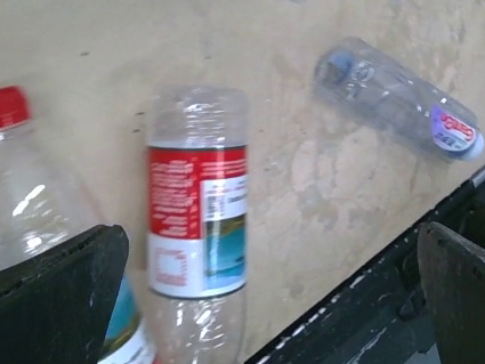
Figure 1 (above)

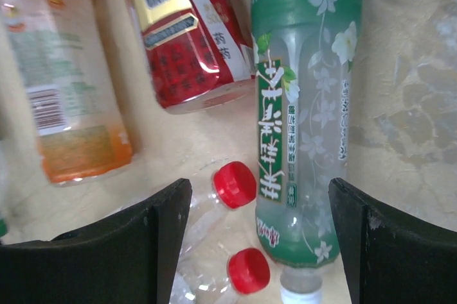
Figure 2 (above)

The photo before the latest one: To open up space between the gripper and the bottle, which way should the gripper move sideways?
left
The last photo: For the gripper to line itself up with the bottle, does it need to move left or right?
right
